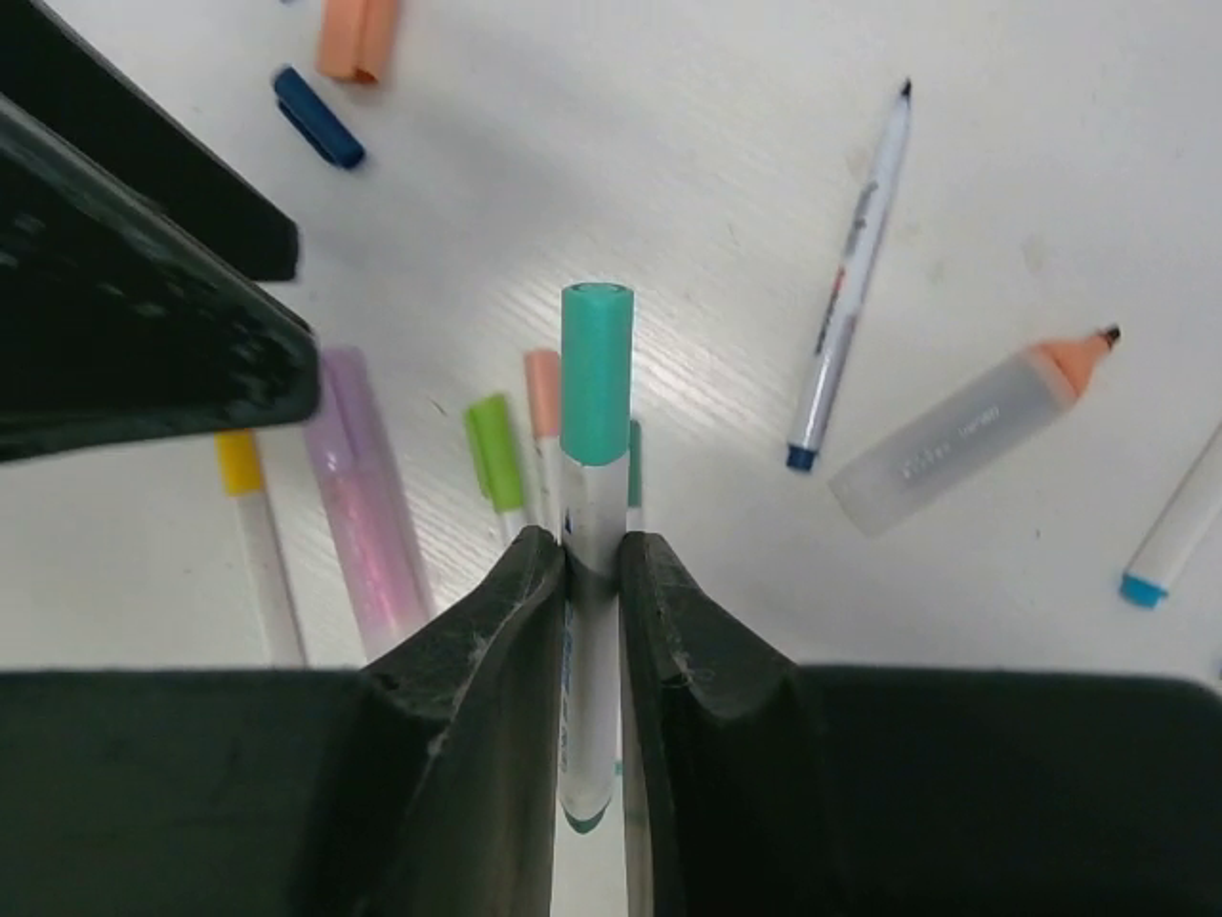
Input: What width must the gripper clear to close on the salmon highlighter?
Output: ~1in
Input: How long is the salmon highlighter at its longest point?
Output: ~4in
